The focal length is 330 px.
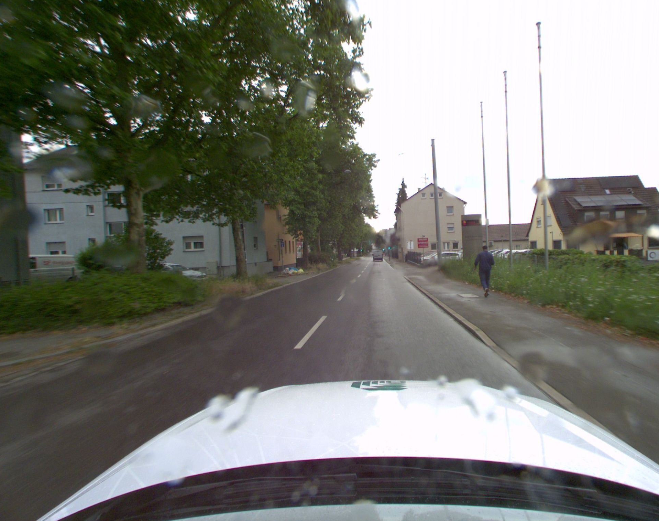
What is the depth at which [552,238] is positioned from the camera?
3718cm

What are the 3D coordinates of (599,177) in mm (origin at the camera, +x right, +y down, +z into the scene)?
(33992, -10341, 37577)

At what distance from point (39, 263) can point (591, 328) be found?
946 inches

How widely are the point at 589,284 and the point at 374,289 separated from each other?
8880mm

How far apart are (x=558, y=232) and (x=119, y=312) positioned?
42.5m

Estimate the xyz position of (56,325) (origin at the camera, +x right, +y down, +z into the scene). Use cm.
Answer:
(-545, 130, 763)

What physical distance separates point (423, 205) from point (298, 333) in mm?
50526

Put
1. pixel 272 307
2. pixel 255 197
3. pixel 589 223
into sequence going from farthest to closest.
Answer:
1. pixel 589 223
2. pixel 255 197
3. pixel 272 307

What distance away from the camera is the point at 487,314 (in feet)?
24.1

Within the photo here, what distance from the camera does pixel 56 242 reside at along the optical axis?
30.0 m

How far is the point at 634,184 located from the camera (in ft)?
120

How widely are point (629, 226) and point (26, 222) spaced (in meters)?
49.8

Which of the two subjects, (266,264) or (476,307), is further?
(266,264)

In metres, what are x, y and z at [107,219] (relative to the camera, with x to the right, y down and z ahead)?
(-17.33, -3.28, 29.12)

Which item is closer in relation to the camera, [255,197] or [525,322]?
[525,322]

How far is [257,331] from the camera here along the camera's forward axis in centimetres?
712

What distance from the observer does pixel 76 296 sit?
25.5ft

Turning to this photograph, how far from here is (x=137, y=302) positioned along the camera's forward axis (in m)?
7.88

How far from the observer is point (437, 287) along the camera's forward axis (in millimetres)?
13725

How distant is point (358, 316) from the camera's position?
27.7ft

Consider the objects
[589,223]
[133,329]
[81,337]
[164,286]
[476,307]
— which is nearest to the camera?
[81,337]

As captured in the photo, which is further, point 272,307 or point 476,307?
point 272,307

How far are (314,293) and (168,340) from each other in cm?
765
